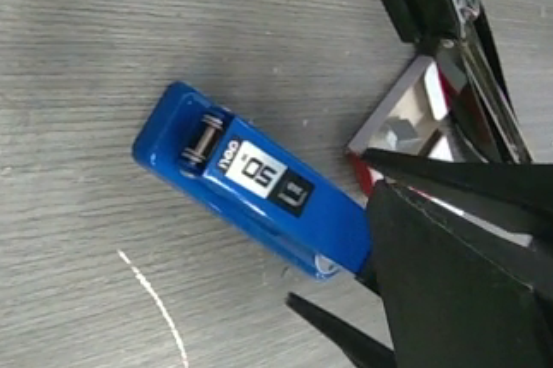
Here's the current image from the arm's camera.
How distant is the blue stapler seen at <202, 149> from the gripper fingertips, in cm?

7.0

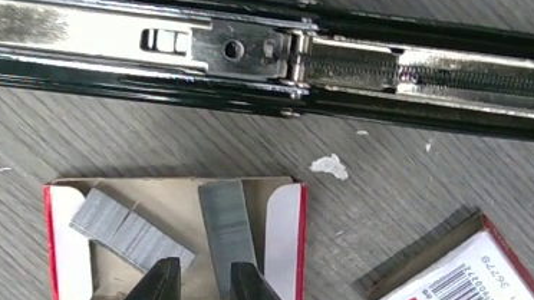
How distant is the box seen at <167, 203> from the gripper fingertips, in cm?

2.5

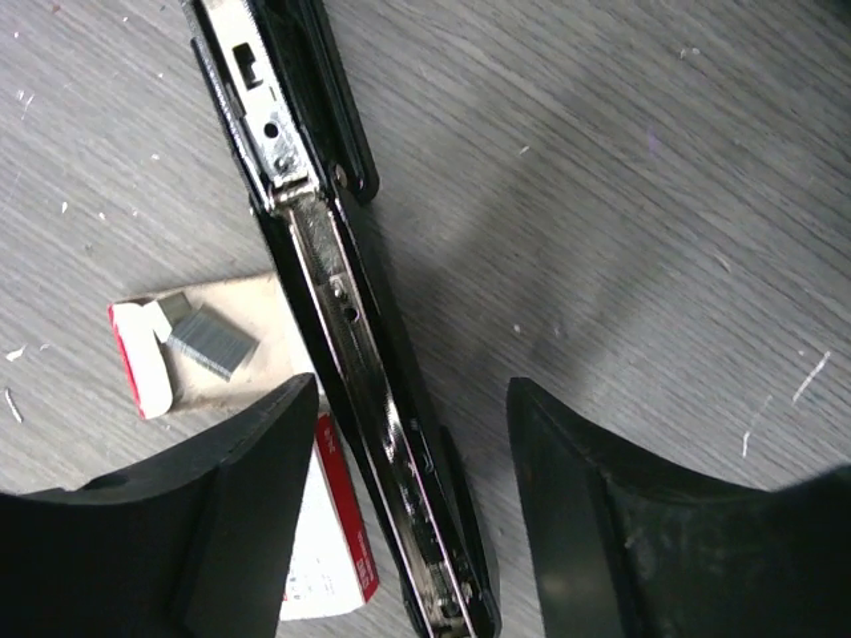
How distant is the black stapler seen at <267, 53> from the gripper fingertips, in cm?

9.2

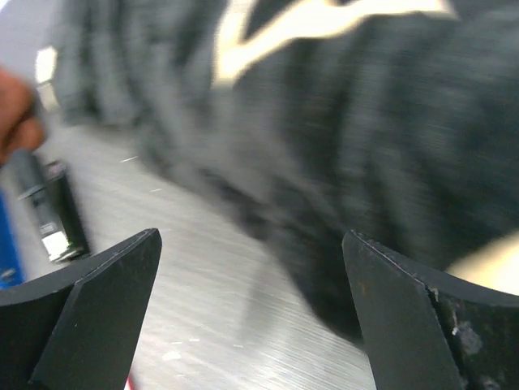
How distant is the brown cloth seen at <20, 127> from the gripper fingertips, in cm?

44.2

